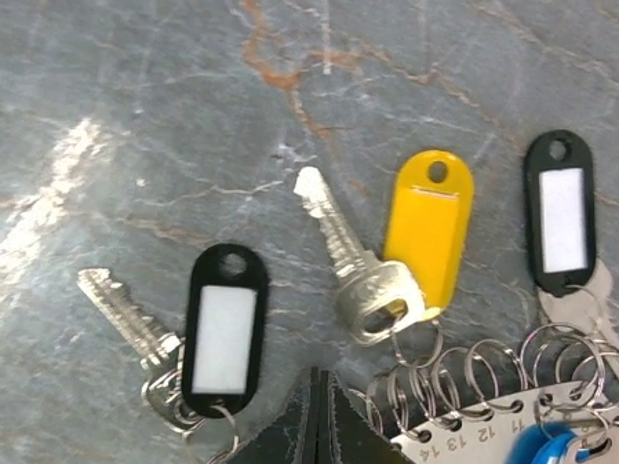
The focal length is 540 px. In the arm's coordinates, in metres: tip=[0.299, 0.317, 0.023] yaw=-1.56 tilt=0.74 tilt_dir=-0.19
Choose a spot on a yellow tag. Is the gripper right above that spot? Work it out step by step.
Yellow tag: at (434, 182)
Where the gripper would land: (315, 374)
Error right in the image ≈ 0.034 m
Error up in the image ≈ 0.055 m
Image right, in the arm's axes = (cos(yaw), sin(yaw)) = (cos(-1.56), sin(-1.56)) = (0.011, -1.000)
Image up, in the arm's axes = (-sin(yaw), cos(yaw)) = (1.000, 0.011)
Move = error right · image right + error up · image up = 0.034 · (0.011, -1.000) + 0.055 · (1.000, 0.011) = (0.055, -0.033) m
Goal = tip + move = (0.299, 0.317) + (0.055, -0.033) = (0.354, 0.284) m
Distance to move = √(0.055² + (-0.033)²) = 0.064 m
Lined up (within 0.02 m)? 0.064 ≥ 0.02, so no
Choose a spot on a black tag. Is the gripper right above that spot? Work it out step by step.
Black tag: at (557, 167)
Where the gripper would land: (315, 374)
Error right in the image ≈ 0.071 m
Error up in the image ≈ 0.058 m
Image right, in the arm's axes = (cos(yaw), sin(yaw)) = (cos(-1.56), sin(-1.56)) = (0.011, -1.000)
Image up, in the arm's axes = (-sin(yaw), cos(yaw)) = (1.000, 0.011)
Move = error right · image right + error up · image up = 0.071 · (0.011, -1.000) + 0.058 · (1.000, 0.011) = (0.059, -0.070) m
Goal = tip + move = (0.299, 0.317) + (0.059, -0.070) = (0.358, 0.247) m
Distance to move = √(0.059² + (-0.070)²) = 0.092 m
Lined up (within 0.02 m)? 0.092 ≥ 0.02, so no
